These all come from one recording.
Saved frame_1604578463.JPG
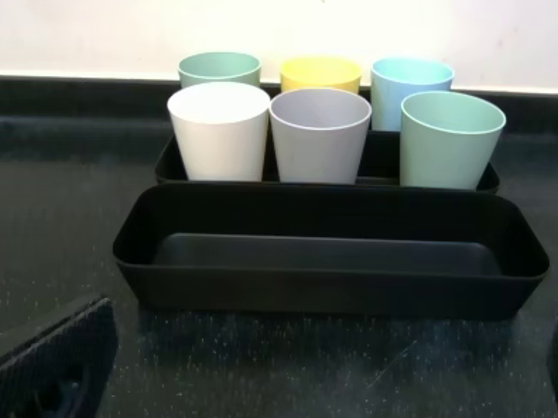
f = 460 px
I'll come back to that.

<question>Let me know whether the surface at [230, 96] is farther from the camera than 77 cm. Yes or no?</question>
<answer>No</answer>
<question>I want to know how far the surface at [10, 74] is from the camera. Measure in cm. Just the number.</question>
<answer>49.1</answer>
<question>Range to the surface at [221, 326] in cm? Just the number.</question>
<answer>28.6</answer>
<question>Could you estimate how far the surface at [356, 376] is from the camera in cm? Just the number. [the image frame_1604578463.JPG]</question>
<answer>25.5</answer>
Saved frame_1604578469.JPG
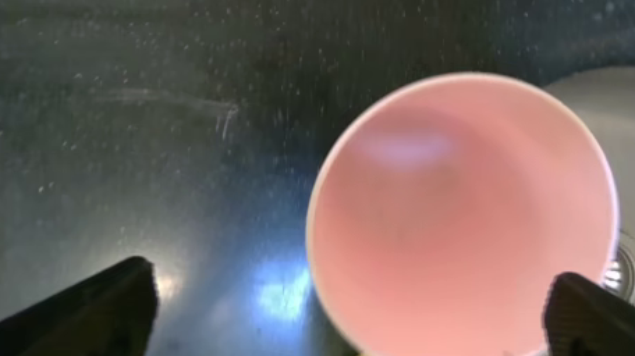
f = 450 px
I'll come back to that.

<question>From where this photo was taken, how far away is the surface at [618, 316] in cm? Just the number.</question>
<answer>7.5</answer>
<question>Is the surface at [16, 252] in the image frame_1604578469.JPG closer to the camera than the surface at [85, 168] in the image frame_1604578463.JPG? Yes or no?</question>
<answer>Yes</answer>
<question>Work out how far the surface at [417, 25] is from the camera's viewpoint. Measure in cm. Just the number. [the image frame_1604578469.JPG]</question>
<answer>18.5</answer>
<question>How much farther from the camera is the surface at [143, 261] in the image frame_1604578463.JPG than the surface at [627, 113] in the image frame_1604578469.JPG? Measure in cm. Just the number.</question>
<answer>11.9</answer>
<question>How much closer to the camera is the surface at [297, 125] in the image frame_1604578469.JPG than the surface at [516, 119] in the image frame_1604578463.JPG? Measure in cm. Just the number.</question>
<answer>27.4</answer>
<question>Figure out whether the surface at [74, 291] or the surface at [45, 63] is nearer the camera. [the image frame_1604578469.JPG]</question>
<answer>surface at [74, 291]</answer>
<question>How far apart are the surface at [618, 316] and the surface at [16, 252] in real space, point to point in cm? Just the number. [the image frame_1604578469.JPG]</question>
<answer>20.0</answer>
